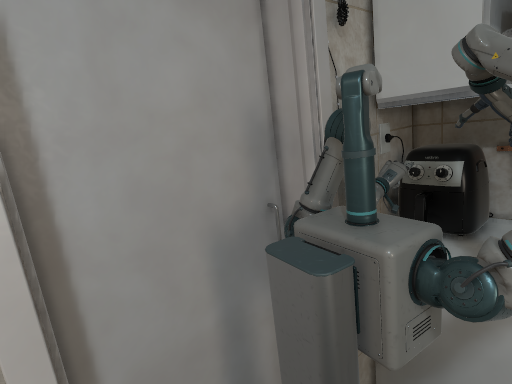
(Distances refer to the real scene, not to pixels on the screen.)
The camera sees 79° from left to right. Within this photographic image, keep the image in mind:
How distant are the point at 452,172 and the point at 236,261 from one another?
0.86m

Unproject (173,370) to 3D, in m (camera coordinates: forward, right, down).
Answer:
(0.978, -0.259, 0.560)

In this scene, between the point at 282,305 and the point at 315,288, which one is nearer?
the point at 315,288

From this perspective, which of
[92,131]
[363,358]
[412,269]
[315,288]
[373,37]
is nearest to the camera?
[315,288]

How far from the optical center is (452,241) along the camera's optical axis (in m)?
1.17

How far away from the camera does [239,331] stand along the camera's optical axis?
1149 mm

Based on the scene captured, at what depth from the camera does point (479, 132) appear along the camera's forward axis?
1.31m

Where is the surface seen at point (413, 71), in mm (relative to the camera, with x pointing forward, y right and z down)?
(1100, 556, -425)

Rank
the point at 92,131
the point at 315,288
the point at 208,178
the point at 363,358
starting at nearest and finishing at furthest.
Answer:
the point at 315,288
the point at 92,131
the point at 208,178
the point at 363,358

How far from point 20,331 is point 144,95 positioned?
0.60 meters

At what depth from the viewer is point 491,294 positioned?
45.1cm

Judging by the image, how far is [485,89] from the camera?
2.085 feet

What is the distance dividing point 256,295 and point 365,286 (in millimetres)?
696

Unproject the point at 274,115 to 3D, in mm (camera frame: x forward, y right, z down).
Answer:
(1170, 69, -287)

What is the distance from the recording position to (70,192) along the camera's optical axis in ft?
2.47

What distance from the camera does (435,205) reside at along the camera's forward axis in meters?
1.22

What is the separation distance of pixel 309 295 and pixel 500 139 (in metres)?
1.24

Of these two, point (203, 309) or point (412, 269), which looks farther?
point (203, 309)

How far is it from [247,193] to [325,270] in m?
0.65

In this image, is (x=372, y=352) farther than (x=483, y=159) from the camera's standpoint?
No

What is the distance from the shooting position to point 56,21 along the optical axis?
0.71m

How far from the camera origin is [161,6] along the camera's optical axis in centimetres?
86.2

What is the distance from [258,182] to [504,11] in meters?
1.00
